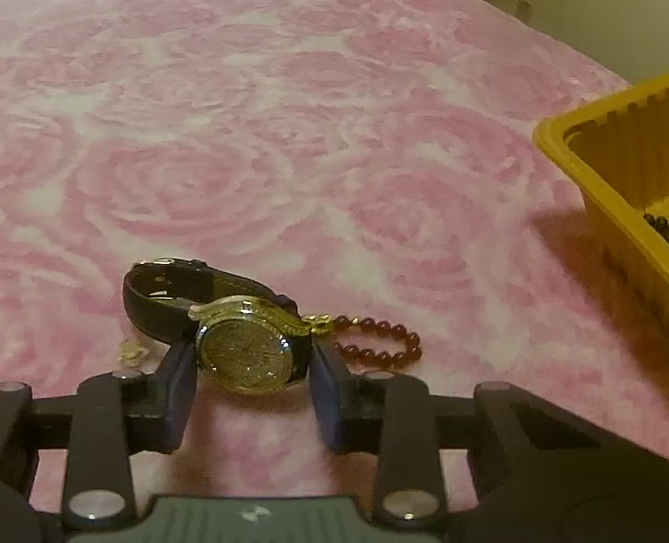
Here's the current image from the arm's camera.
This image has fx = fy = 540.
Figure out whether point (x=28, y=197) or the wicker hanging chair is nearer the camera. not in frame
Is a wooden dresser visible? no
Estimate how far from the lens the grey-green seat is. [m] not in view
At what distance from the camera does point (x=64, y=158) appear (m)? ~0.283 m
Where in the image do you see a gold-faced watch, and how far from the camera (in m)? (x=245, y=353), 0.150 m
